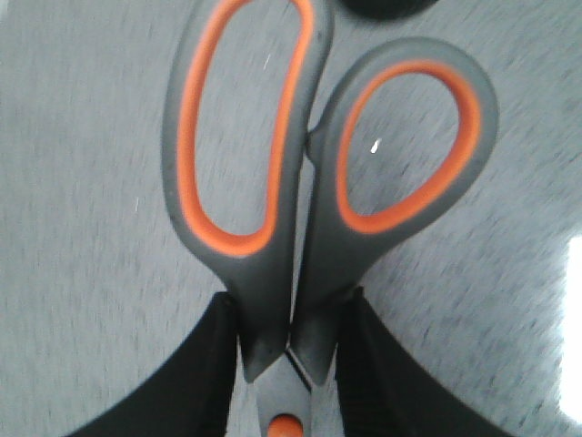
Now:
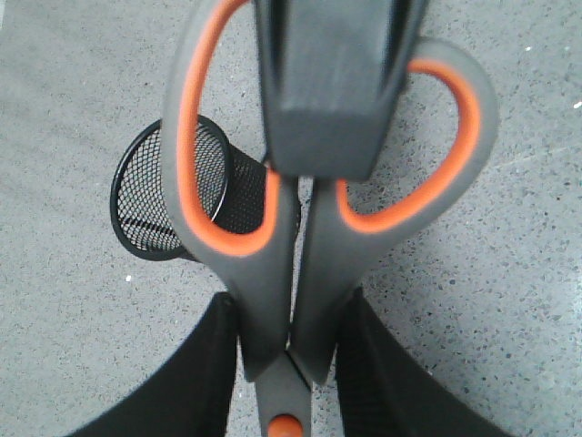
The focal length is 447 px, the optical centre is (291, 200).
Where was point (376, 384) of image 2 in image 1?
on the gripper
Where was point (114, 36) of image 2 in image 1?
out of view
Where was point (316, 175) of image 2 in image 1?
moved
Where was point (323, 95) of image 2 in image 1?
moved
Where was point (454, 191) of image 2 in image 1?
moved
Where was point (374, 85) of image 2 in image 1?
moved
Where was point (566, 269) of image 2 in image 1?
out of view
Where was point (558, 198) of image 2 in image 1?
out of view
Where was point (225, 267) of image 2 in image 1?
moved
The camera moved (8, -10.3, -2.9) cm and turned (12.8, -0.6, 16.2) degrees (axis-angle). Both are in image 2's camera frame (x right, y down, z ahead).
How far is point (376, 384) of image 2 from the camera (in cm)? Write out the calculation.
Same point in image 1: it moves with the camera, so can't triangulate
Depth by eye ≈ 7.7 cm
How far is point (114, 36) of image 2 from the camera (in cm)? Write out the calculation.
Same point in image 1: out of view, so can't triangulate
Depth by eye ≈ 47.8 cm
